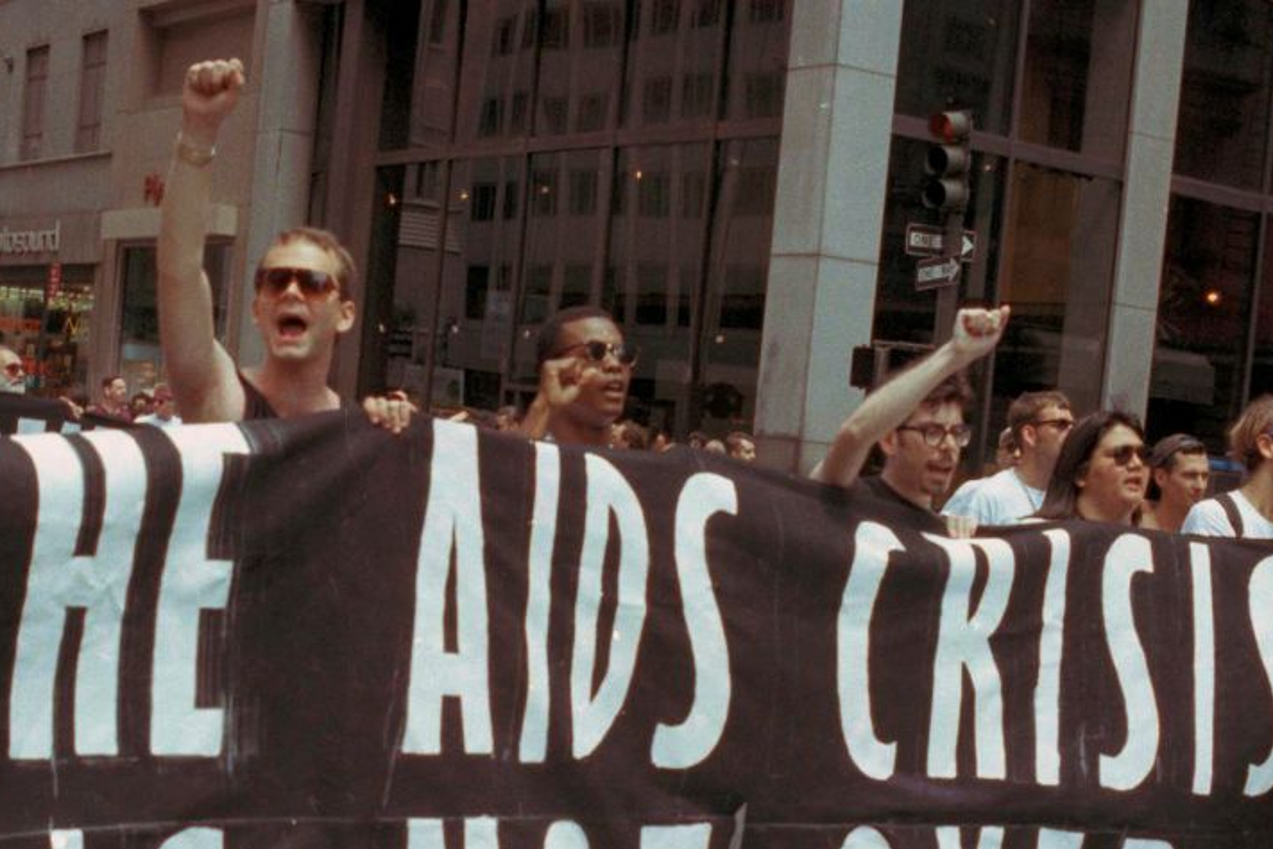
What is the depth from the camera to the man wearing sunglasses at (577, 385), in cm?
537.1
